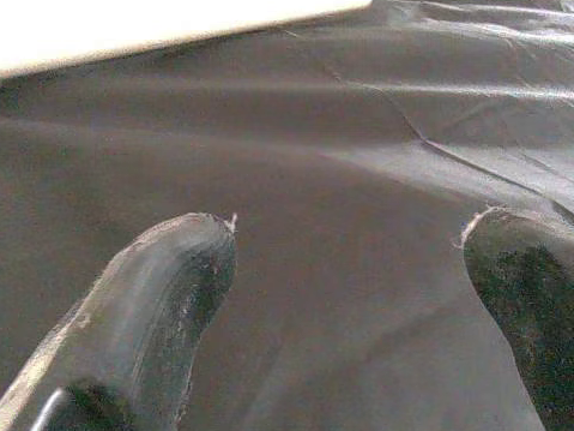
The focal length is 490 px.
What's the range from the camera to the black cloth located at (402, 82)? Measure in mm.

Around 387 millimetres.

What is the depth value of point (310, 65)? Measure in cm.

That's 41.2 centimetres.

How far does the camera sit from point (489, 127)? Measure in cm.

Estimated at 34.0 centimetres.

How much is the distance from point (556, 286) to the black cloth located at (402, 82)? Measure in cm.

Best guess: 34.3 centimetres.

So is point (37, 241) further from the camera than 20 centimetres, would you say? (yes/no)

yes

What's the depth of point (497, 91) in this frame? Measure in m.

I'd estimate 0.370 metres.

